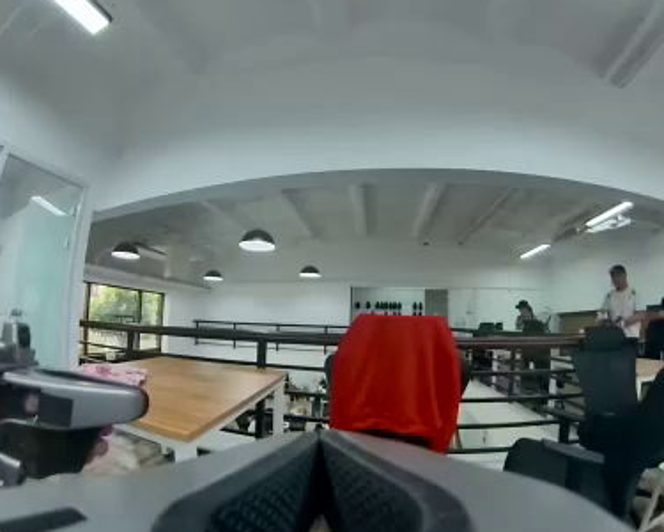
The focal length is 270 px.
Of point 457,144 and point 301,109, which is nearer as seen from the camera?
point 457,144

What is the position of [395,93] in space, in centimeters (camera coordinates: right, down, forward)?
(56.4, -153.2, 217.7)

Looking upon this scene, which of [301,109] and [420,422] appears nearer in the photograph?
[420,422]

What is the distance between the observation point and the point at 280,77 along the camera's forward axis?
2.44 m

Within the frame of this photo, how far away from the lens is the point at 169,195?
7.644ft

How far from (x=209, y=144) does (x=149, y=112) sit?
132.0 cm

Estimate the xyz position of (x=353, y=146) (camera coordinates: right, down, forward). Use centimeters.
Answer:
(17.3, -96.2, 209.3)

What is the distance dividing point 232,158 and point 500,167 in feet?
7.25

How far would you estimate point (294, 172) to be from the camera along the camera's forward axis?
83.05 inches

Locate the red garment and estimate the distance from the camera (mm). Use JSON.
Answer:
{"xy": [397, 376], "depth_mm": 769}

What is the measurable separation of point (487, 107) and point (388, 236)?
569.5 cm

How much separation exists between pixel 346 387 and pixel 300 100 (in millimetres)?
2473

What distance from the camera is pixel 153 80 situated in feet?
8.46

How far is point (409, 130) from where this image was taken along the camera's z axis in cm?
205.9

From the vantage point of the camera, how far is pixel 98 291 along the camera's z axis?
18.296 ft

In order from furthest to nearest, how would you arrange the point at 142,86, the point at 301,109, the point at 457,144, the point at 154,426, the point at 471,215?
1. the point at 471,215
2. the point at 142,86
3. the point at 301,109
4. the point at 457,144
5. the point at 154,426

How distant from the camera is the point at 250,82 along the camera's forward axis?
249.3 cm

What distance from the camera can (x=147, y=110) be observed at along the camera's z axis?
2.73m
